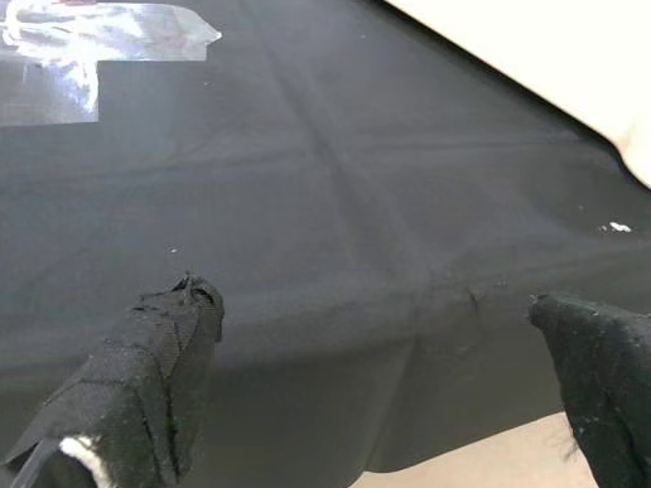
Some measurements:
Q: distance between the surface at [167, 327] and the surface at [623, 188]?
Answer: ~244 mm
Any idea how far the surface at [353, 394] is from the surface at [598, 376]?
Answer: ~126 mm
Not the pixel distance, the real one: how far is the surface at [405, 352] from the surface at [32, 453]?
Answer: ~147 mm
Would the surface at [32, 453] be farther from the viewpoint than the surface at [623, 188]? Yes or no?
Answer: no
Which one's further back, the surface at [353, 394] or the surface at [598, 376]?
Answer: the surface at [353, 394]
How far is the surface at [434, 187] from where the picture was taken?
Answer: ~224 mm
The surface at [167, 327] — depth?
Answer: ~80 mm
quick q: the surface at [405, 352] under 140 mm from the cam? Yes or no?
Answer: no
